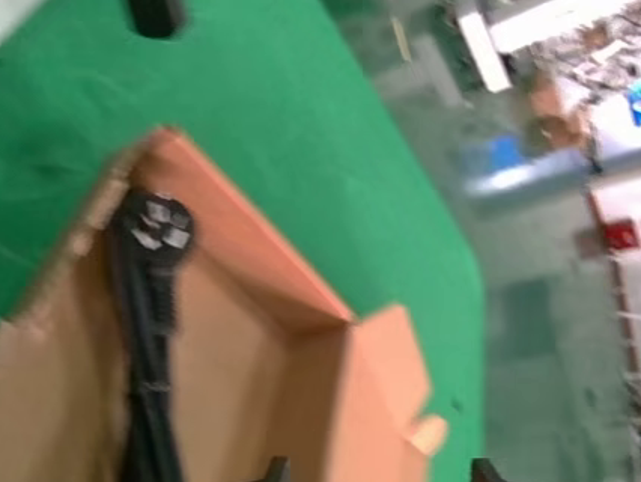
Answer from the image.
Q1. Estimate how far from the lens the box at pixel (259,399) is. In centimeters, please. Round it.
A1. About 38 centimeters.

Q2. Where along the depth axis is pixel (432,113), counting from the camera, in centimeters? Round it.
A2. About 347 centimeters.

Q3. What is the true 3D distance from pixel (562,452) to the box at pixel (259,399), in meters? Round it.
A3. About 3.40 meters.

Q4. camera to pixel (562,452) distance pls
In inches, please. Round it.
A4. About 128 inches.

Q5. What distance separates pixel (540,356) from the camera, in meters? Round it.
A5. About 3.50 meters.

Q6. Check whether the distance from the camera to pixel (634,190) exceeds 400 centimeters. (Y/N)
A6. Y.

